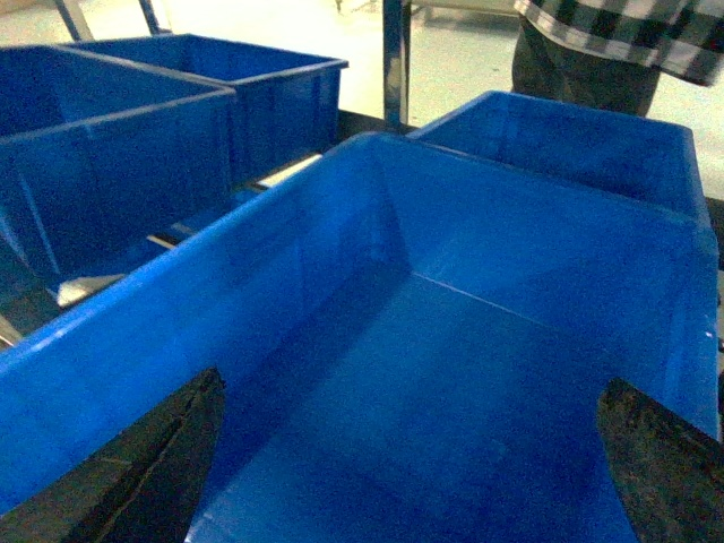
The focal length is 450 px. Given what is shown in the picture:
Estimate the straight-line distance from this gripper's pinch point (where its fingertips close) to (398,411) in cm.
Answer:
31.4

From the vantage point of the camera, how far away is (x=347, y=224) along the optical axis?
1.583ft

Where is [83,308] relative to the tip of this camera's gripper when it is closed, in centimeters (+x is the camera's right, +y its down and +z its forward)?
(-16.7, -0.9, 15.0)

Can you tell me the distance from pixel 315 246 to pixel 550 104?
556mm

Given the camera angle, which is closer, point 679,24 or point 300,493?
point 300,493

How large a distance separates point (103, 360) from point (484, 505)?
0.280 meters

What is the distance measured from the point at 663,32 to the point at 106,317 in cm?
96.4

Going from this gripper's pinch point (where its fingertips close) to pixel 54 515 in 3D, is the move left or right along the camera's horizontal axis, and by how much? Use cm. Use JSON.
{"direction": "left", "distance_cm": 5.1}

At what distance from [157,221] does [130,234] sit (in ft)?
0.152

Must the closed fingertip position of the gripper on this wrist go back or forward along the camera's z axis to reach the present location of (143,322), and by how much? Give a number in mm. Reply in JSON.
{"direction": "forward", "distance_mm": 181}

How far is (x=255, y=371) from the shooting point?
42.2 centimetres

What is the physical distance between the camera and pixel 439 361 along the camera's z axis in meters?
0.445

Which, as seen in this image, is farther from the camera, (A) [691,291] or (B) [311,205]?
(B) [311,205]

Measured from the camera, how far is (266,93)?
29.76 inches

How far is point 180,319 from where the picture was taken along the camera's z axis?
31.0 centimetres

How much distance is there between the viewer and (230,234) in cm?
32.7

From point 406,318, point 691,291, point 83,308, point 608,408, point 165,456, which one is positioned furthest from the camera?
point 406,318

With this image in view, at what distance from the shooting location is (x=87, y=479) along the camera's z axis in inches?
2.65

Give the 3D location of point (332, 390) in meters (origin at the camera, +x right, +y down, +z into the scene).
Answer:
(-0.033, 0.098, 0.413)

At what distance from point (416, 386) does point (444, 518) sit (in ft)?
0.395

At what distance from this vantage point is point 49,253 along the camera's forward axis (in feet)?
1.638

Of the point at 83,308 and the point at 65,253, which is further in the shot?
the point at 65,253

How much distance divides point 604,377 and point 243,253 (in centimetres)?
34.8

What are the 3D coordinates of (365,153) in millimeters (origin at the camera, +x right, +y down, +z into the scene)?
(-3, -132, 462)

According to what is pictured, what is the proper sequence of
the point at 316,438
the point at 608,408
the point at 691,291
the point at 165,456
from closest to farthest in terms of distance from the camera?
the point at 165,456 < the point at 608,408 < the point at 691,291 < the point at 316,438

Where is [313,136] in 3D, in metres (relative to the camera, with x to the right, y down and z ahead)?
(-0.112, -0.301, 0.928)

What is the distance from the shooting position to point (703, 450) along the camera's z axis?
7.5cm
